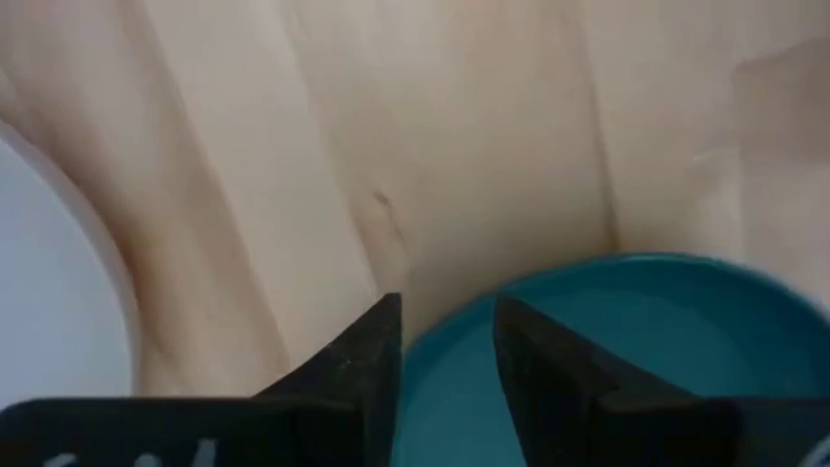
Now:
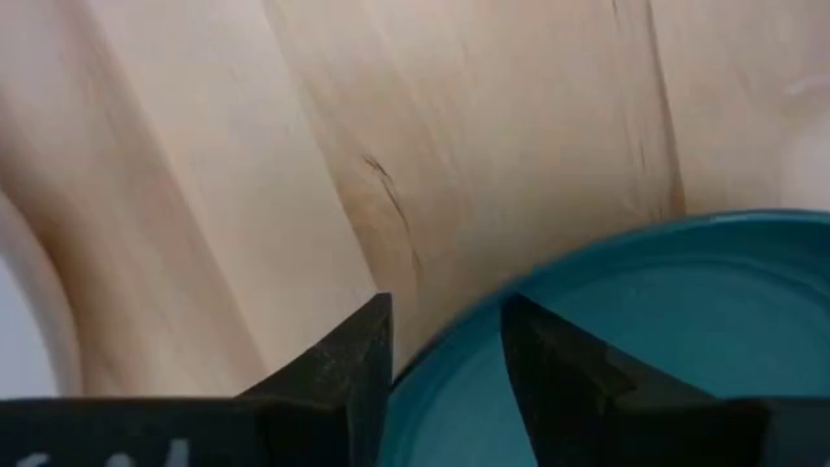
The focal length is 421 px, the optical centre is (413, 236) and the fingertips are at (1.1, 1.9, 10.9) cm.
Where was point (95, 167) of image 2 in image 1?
[165, 193]
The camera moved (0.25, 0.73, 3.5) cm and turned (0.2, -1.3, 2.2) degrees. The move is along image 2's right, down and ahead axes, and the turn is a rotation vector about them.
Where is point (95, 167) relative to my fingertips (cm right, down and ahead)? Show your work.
Match in image 1: (165, 193)
Lens distortion: small
With the camera's turn undone = (165, 193) rotated by (-0.2, 1.3, -2.2) degrees = (176, 204)
Shift in x = 176 - 95 = 81 px
Pixels from centre = 176 - 413 = -237 px
Depth = (focal length * move right - pixels from centre * move ahead) / shift = (421 * 0.25 - (-237) * 3.5) / 81 = (105.25 - (-829.5)) / 81 = 934.75 / 81 = 11.5 cm
Right of the camera = (x - centre x) * depth / focal length = (95 - 413) * 11.5 / 421 = -8.7 cm
Down from the camera = (y - centre y) * depth / focal length = (167 - 236) * 11.5 / 421 = -1.9 cm
From the fingertips = (right, down, depth) - fingertips = (-8.7, -1.9, 11.5) - (1.1, 1.9, 10.9) = (-9.8, -3.8, 0.6) cm
Between the fingers? no
